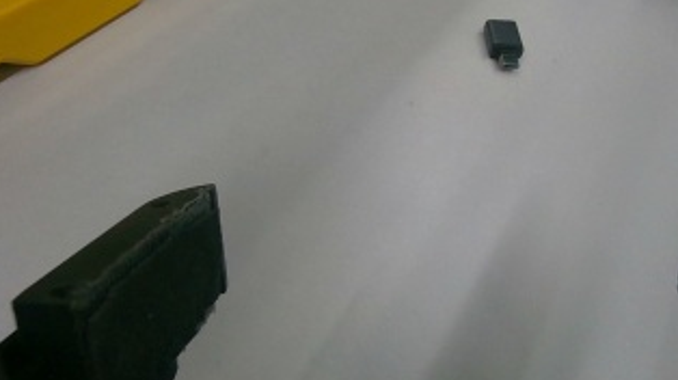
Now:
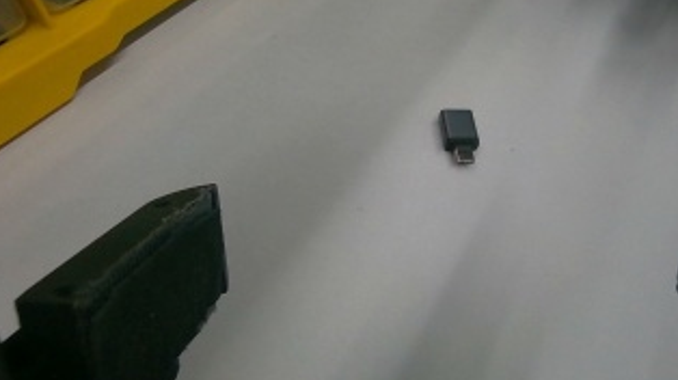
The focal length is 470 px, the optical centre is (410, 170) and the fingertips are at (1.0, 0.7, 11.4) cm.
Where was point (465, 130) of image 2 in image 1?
[510, 39]
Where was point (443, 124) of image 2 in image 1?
[488, 33]
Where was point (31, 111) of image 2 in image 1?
[103, 9]
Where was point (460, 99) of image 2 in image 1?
[506, 9]
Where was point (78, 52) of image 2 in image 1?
out of view
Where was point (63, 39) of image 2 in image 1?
out of view
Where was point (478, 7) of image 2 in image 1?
out of view
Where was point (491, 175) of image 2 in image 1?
[534, 82]
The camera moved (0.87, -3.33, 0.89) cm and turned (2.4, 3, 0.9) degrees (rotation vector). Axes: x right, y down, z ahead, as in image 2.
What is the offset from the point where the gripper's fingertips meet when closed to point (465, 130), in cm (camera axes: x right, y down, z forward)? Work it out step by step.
Same point in image 1: (510, 39)
Lens distortion: small
Corrected for the turn = (510, 39) rotated by (-2.4, -3, -0.9) degrees = (482, 60)
Shift in y = 60 - 130 = -70 px
Pixels from centre = 60 - 170 = -110 px
Depth = (focal length · move down - pixels from centre · move ahead) / shift = (470 · (-3.33) - (-110) · 0.89) / (-70) = (-1565.1 - (-97.9)) / (-70) = -1467.2 / (-70) = 21.0 cm
Right of the camera = (x - centre x) · depth / focal length = (465 - 410) · 21.0 / 470 = 2.5 cm
Down from the camera = (y - centre y) · depth / focal length = (130 - 170) · 21.0 / 470 = -1.8 cm
From the fingertips = (right, down, depth) - fingertips = (2.5, -1.8, 21.0) - (1.0, 0.7, 11.4) = (1.5, -2.5, 9.6) cm
Between the fingers? no
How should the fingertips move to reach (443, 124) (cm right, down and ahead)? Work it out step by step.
Same point in image 1: (488, 33)
Lens distortion: small
Corrected for the turn = (488, 33) rotated by (-2.4, -3, -0.9) degrees = (460, 54)
Shift in y = 54 - 124 = -70 px
Pixels from centre = 54 - 170 = -116 px
Depth = (focal length · move down - pixels from centre · move ahead) / shift = (470 · (-3.33) - (-116) · 0.89) / (-70) = (-1565.1 - (-103.24)) / (-70) = -1461.86 / (-70) = 20.9 cm
Right of the camera = (x - centre x) · depth / focal length = (443 - 410) · 20.9 / 470 = 1.5 cm
Down from the camera = (y - centre y) · depth / focal length = (124 - 170) · 20.9 / 470 = -2.0 cm
From the fingertips = (right, down, depth) - fingertips = (1.5, -2.0, 20.9) - (1.0, 0.7, 11.4) = (0.5, -2.7, 9.5) cm
Between the fingers? no
